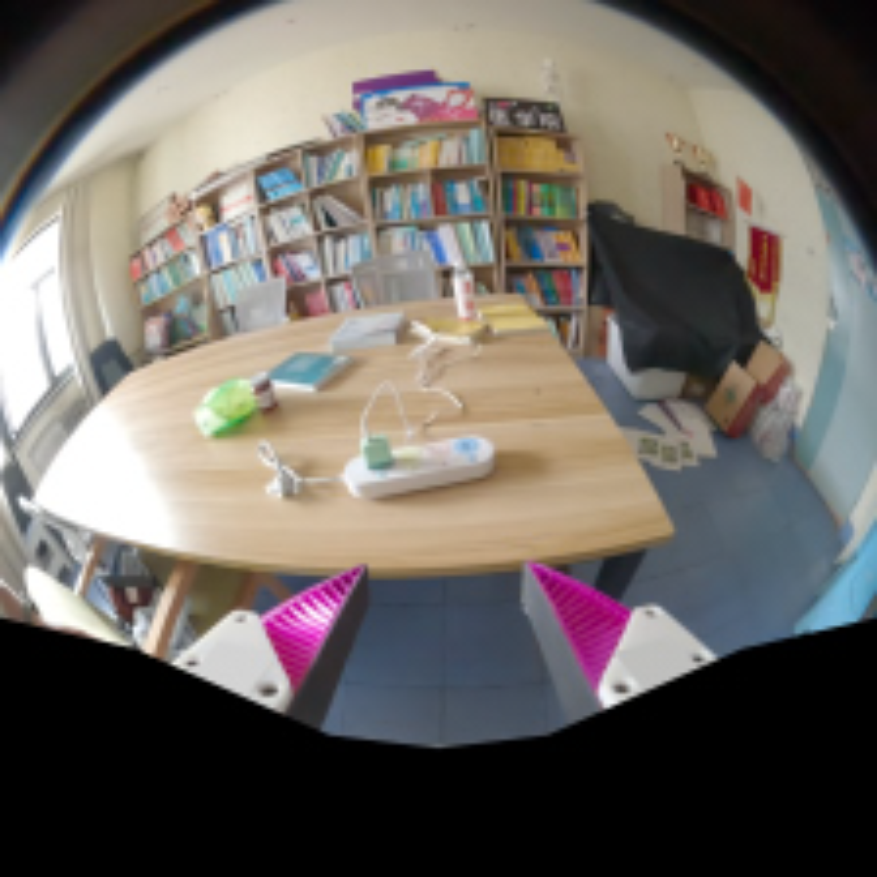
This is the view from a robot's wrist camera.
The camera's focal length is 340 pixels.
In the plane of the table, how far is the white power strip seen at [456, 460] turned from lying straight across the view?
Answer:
about 8 degrees
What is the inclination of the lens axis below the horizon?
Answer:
about 38 degrees
